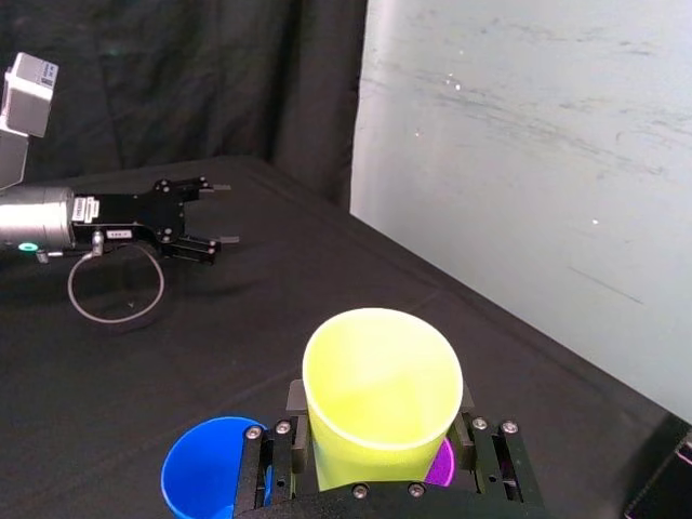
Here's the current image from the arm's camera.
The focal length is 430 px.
estimated depth of pixel column 283, row 488 (millimeters) = 137
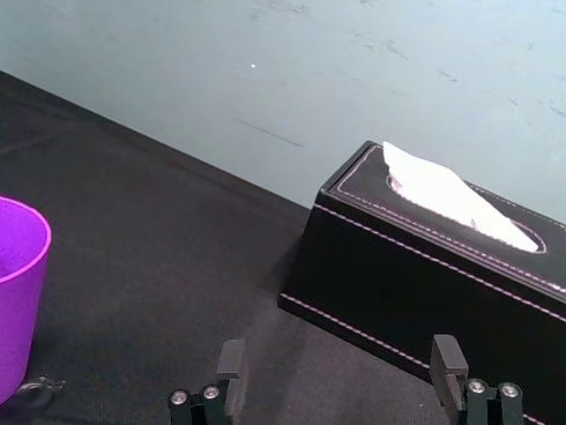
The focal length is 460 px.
estimated depth of pixel column 214, row 393 (millimeters) = 153
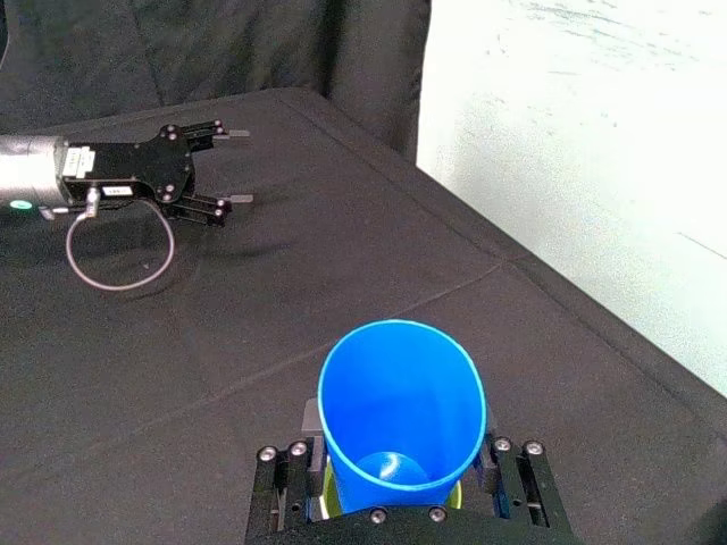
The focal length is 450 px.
estimated depth of pixel column 311, row 234 (millimeters) = 494
